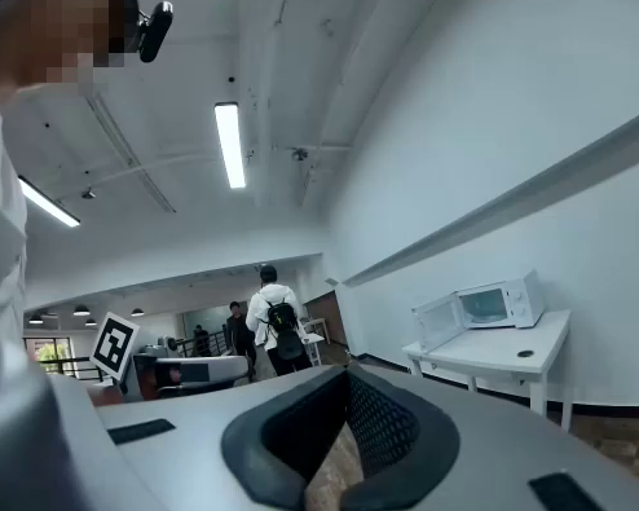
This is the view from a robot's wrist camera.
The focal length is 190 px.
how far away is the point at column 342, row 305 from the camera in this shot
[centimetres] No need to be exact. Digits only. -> 359
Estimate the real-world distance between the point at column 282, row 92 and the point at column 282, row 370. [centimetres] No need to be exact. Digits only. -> 303
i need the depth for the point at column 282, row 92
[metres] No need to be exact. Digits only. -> 1.78
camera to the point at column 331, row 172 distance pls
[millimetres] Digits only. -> 3032
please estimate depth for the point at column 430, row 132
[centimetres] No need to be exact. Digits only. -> 124
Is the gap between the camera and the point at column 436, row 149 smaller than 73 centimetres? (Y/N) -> N.
